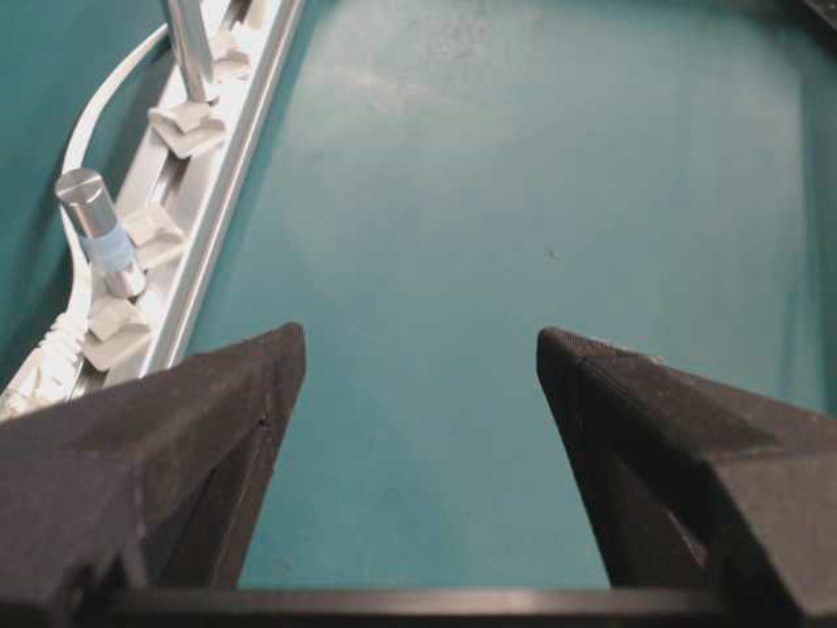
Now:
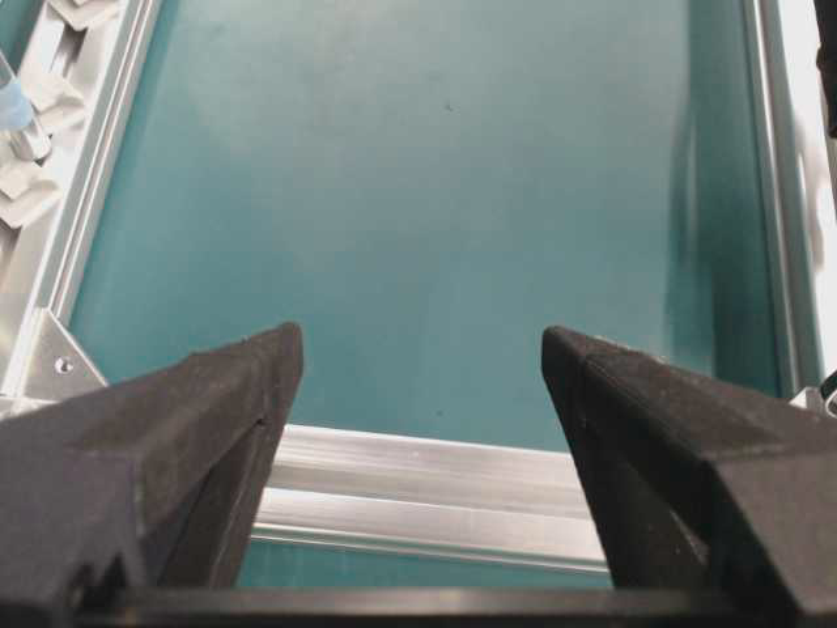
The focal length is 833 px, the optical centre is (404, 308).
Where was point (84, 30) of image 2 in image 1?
[187, 158]
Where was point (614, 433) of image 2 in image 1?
on the gripper
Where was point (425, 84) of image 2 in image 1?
[530, 227]
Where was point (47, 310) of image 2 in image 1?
hidden
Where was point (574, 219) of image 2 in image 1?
hidden
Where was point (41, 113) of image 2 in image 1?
[138, 247]
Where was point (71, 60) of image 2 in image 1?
[172, 185]
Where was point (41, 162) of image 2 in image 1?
[134, 300]
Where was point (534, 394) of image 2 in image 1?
hidden
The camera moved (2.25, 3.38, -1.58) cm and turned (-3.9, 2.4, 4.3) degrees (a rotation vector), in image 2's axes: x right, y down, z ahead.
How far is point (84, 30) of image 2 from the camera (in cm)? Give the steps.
Match in image 1: (187, 158)
Lens distortion: small
Corrected for the turn = (187, 158) rotated by (3.9, -2.4, -4.3) degrees = (133, 115)
Disparity in y = 115 - 30 = 85 px
Pixels from centre = 115 - 308 = -193 px
Depth = (focal length · move down - pixels from centre · move ahead) / disparity = (833 · 3.38 - (-193) · (-1.58)) / 85 = (2815.54 - 304.94) / 85 = 2510.6 / 85 = 29.5 cm
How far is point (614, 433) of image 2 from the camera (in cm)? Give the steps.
Match in image 1: it moves with the camera, so can't triangulate
Depth by eye ≈ 13.1 cm
